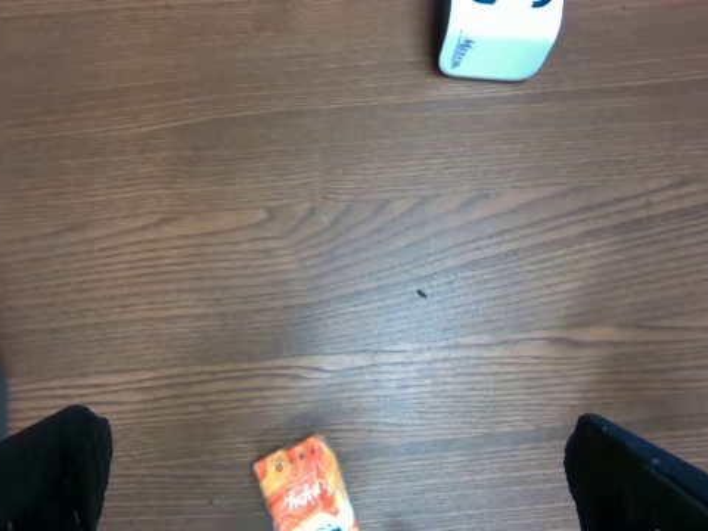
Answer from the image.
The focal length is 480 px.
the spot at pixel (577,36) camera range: 0.46 m
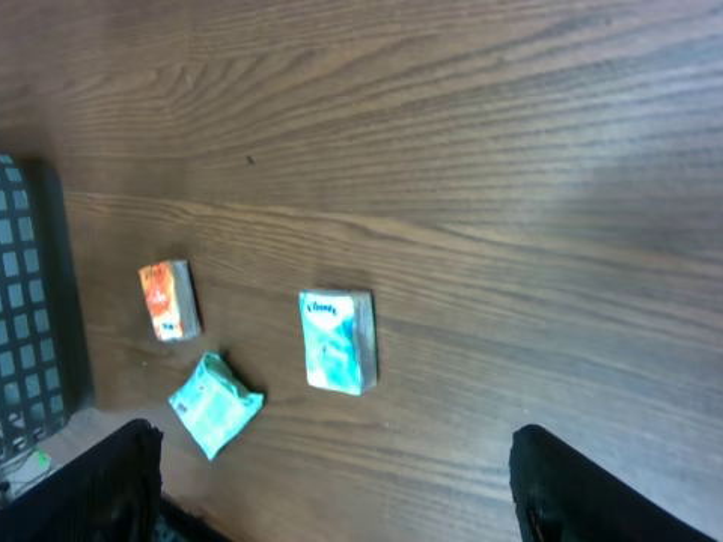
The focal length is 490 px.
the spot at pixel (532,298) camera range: 0.31 m
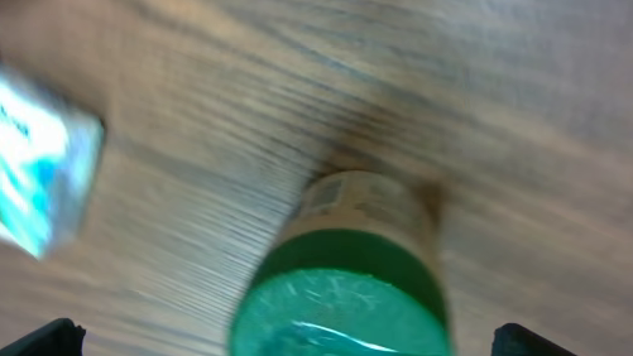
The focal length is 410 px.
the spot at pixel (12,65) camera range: 0.20 m
